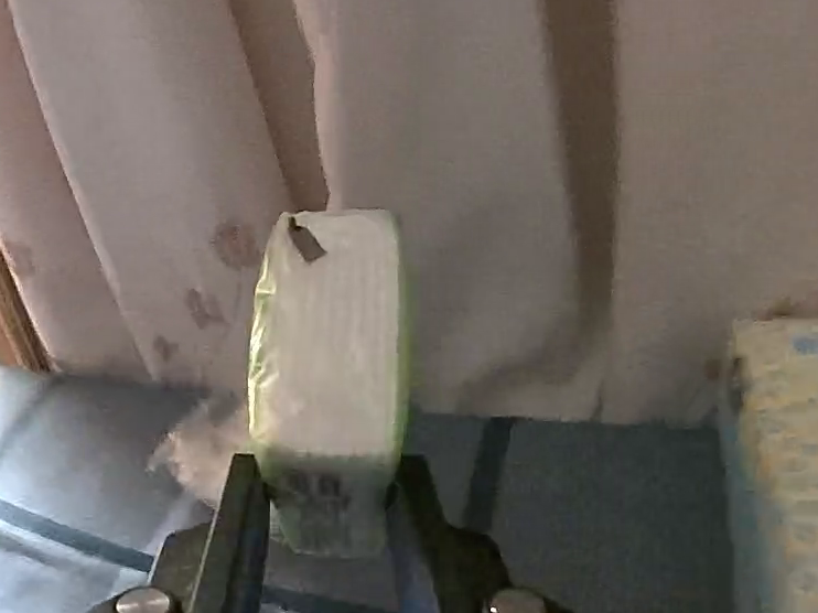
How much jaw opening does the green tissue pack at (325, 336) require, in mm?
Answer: 26
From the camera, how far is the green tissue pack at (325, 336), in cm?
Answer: 11.0
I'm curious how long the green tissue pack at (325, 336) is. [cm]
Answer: 6.4
